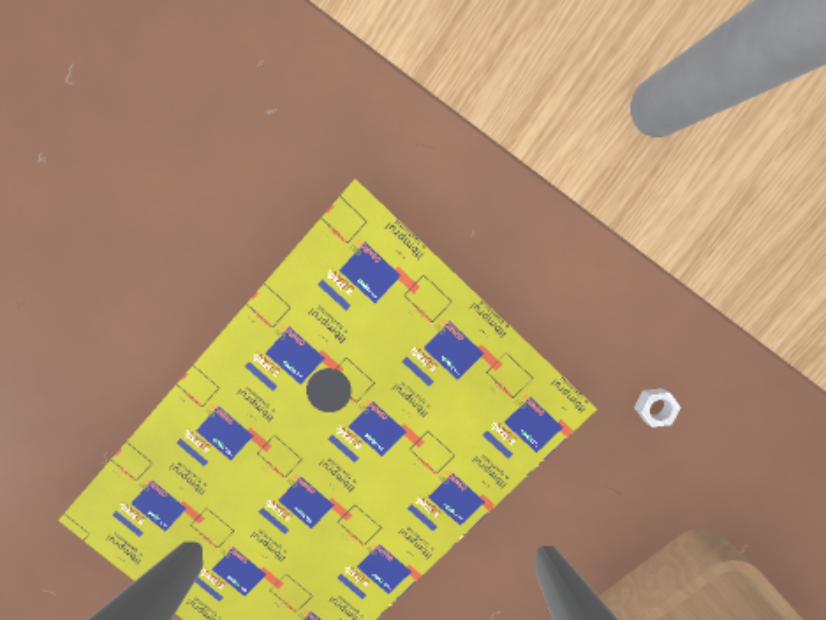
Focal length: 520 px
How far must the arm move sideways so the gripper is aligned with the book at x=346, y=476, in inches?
Left by 0.8 in.
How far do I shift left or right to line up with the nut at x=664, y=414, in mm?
Right by 133 mm.
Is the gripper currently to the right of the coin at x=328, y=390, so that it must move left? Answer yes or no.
Yes.
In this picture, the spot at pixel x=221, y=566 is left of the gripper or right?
Left.
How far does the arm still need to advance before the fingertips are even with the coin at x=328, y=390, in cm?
12.2 cm.
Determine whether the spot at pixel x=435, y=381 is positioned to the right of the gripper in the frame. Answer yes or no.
Yes.
